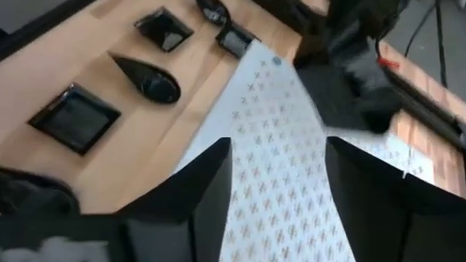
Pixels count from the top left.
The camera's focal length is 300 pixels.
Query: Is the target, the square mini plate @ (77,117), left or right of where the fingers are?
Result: left
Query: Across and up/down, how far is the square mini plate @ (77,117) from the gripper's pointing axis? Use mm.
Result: 202 left, 68 down
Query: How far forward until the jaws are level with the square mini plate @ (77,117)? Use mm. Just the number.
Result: 189
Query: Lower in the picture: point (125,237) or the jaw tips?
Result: point (125,237)
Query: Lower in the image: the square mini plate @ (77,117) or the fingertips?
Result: the fingertips
